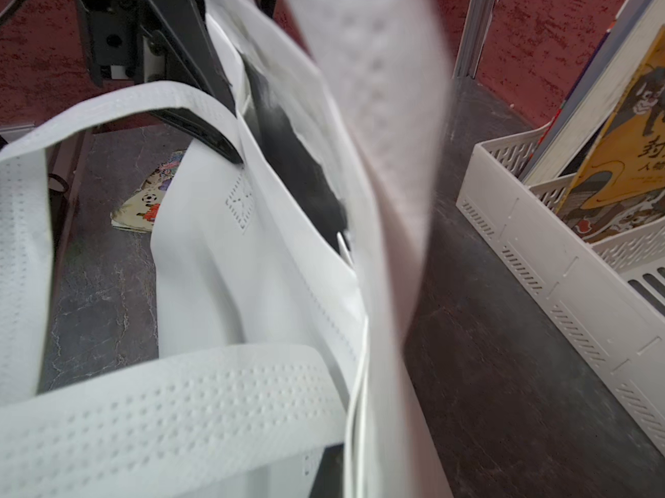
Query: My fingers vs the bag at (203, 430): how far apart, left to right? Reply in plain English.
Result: Probably 3.4 cm to the left.
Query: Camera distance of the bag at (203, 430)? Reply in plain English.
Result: Around 7.9 cm.
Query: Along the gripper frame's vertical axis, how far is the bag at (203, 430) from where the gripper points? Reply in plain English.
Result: Just 1.8 cm up.
